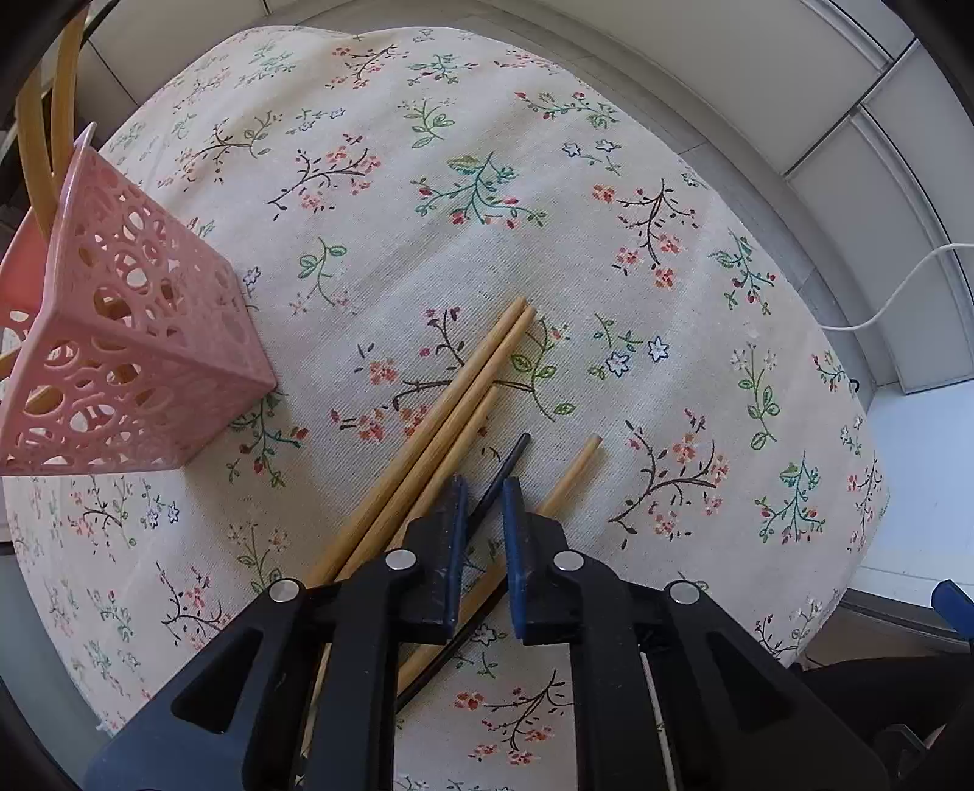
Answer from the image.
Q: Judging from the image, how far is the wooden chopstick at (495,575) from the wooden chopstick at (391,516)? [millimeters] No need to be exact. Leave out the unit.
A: 41
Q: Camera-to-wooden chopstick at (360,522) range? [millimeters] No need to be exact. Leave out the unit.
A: 116
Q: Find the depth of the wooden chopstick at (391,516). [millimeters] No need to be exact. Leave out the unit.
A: 117
